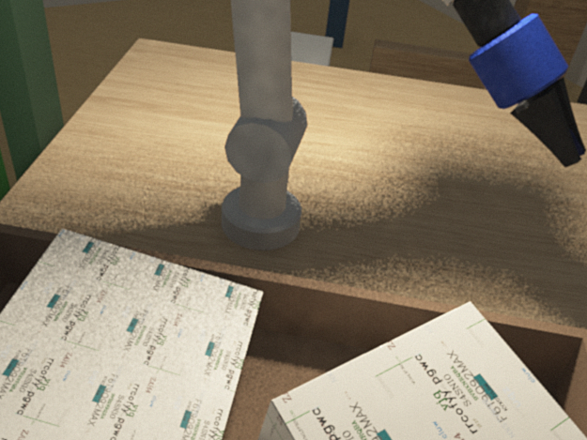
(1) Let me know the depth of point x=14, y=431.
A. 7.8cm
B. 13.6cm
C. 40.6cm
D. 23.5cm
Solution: C. 40.6cm
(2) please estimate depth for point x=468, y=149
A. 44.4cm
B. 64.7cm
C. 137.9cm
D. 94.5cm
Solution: D. 94.5cm
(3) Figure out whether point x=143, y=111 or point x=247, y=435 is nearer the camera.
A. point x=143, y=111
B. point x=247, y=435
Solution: B. point x=247, y=435
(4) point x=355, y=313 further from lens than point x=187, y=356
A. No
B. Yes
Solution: B. Yes
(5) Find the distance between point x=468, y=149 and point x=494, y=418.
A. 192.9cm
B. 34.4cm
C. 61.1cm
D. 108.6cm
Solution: C. 61.1cm
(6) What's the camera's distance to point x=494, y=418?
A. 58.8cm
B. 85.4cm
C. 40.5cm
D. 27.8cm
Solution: C. 40.5cm
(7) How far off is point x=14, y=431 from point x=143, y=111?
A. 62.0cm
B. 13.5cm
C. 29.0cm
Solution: A. 62.0cm
